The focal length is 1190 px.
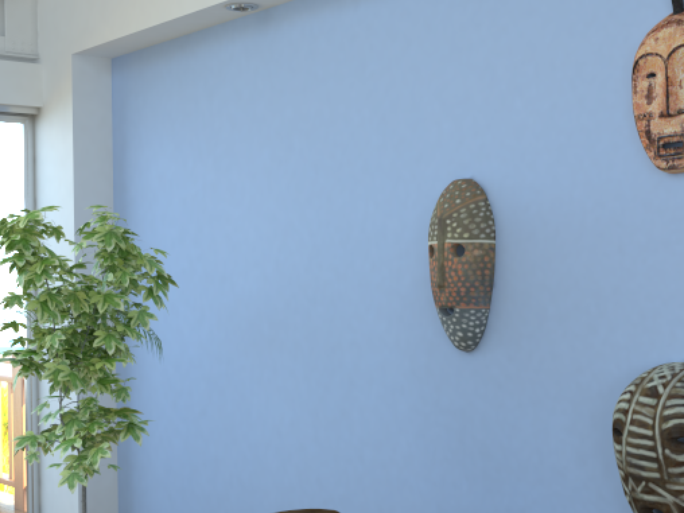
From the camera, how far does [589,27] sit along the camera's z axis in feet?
11.0

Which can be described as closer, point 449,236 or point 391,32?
point 449,236

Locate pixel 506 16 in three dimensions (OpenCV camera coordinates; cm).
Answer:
(49, -72, 360)

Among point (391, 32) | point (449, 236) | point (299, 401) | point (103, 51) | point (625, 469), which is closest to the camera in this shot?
point (625, 469)

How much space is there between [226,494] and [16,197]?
6.08 feet

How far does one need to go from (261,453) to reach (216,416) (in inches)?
13.3

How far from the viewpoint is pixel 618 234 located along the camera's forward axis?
3.28 meters

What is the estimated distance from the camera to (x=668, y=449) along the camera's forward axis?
2.95 metres

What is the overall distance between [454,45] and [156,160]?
6.03ft

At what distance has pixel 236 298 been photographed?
185 inches

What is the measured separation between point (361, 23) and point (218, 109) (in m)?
0.91

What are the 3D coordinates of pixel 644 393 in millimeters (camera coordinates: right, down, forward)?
(766, 349, 3044)

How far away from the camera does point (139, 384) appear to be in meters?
5.29

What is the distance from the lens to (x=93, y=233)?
351 cm

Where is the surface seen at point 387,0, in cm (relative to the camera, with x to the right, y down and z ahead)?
(15, -86, 401)

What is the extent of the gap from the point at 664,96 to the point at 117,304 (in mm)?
1607

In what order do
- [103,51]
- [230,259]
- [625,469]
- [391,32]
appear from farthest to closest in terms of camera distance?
1. [103,51]
2. [230,259]
3. [391,32]
4. [625,469]

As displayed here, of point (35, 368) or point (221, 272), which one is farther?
point (221, 272)

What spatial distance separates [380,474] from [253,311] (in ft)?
2.99

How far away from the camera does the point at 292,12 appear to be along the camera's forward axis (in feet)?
14.5

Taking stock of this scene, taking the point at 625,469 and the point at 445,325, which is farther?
the point at 445,325

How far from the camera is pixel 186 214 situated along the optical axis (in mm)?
4986

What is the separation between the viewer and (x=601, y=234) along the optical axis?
3.32 m
